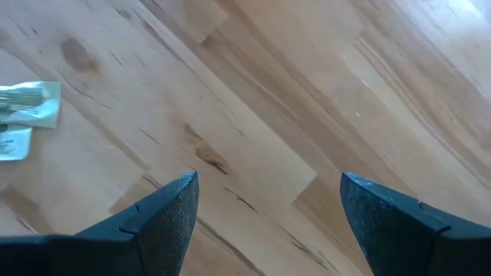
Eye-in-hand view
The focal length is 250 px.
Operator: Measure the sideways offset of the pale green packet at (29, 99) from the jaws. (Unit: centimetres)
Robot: 17.4 to the left
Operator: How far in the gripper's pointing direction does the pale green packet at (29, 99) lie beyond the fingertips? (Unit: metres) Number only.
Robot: 0.085
